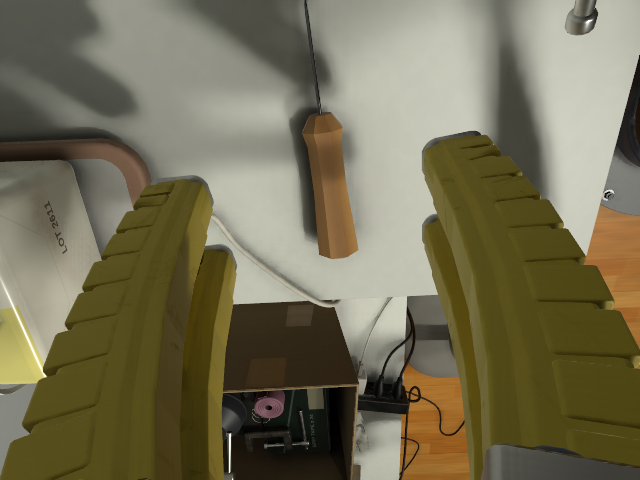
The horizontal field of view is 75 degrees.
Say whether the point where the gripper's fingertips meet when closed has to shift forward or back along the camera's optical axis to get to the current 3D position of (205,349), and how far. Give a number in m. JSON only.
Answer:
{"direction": "back", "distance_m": 0.028}

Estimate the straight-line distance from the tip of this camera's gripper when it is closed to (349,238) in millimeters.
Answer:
71

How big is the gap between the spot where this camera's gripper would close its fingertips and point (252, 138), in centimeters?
8.5

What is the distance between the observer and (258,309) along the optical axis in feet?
2.305

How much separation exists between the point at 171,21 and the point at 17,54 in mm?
75

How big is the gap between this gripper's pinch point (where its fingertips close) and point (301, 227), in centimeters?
8.7

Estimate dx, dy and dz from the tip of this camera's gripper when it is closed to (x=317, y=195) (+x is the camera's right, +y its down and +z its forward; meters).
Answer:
(-0.002, -0.014, 0.061)

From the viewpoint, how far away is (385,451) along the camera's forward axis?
919 mm

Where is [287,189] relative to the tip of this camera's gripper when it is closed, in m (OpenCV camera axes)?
(-0.018, -0.019, 0.076)

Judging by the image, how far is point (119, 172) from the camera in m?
0.207

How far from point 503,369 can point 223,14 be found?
185 mm

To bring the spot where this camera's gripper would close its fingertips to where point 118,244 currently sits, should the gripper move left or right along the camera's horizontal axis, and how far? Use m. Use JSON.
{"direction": "left", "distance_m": 0.054}

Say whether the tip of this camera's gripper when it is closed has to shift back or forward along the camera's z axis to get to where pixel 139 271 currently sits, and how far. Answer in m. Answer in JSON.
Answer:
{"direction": "back", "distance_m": 0.046}

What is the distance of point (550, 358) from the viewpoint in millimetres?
66

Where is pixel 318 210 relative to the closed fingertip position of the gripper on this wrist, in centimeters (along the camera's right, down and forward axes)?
(-0.1, -0.7, 6.5)

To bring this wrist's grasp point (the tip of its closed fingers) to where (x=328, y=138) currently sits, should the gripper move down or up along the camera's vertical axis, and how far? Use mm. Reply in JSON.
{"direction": "up", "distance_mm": 39}

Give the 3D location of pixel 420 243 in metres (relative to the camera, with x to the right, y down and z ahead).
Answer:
(0.058, 0.002, 0.237)

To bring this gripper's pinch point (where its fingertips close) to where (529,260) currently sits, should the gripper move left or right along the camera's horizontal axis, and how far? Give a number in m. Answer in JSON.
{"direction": "right", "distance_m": 0.042}

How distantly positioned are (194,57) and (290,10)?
4.9cm

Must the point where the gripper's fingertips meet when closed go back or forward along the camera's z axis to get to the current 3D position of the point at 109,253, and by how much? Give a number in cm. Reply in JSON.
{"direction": "back", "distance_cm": 3.9}
